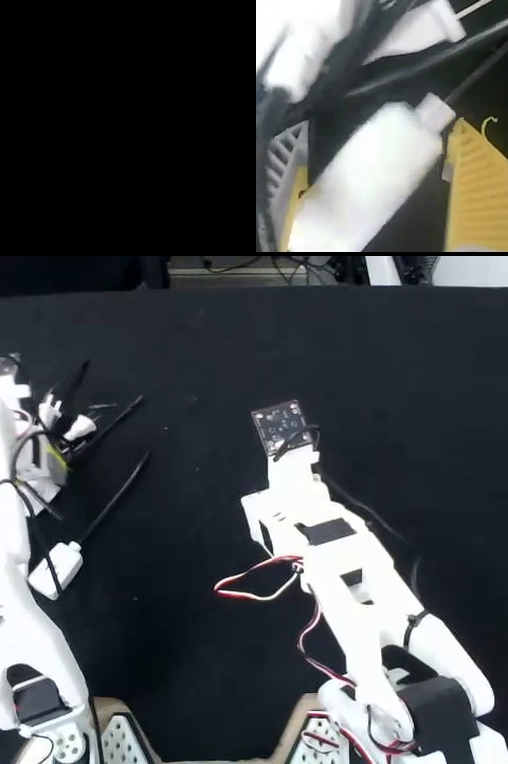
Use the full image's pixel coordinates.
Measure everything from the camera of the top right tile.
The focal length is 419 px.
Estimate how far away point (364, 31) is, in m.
0.103
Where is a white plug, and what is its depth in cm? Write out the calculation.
Position in the image: (363, 192)
Edges: (337, 154), (399, 206)
Size in pixels = sqrt((399 - 337)^2 + (206 - 154)^2) = 81 px
Physical size: about 2.1 cm
Distance from the camera = focal length * physical size / size in pixels = 419 * 2.1 / 81 = 10.9 cm
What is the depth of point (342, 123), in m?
0.125
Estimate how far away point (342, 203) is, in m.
0.107
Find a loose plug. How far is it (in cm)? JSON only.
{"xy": [423, 29], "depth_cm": 10.2}
